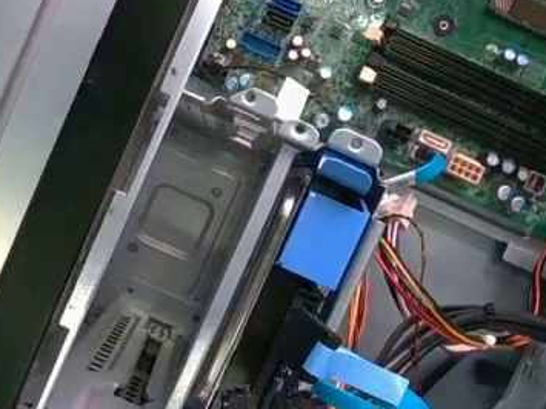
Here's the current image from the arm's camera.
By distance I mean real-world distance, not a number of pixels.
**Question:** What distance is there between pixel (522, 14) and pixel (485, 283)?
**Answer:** Roughly 15 cm.

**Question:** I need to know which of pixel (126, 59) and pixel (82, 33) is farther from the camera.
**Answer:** Pixel (82, 33) is further away.

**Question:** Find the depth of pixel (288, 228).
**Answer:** It's 20 cm away.

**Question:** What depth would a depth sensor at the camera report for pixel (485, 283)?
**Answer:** About 36 cm.

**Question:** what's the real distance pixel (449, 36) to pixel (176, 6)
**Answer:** roughly 21 cm

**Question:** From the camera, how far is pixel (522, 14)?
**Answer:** 34 cm or so.

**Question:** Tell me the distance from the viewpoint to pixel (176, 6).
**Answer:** Somewhere near 17 cm.

